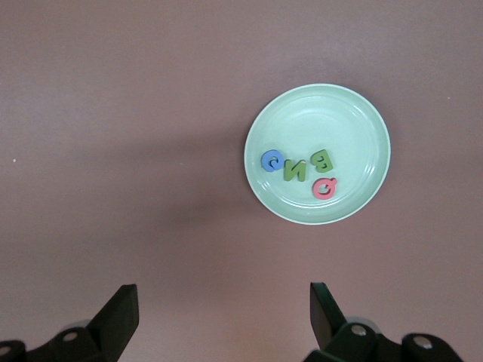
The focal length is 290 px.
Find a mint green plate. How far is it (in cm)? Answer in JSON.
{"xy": [312, 118], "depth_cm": 40.6}
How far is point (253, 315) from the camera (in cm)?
51.3
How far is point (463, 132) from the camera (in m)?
0.395
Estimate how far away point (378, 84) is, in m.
0.388
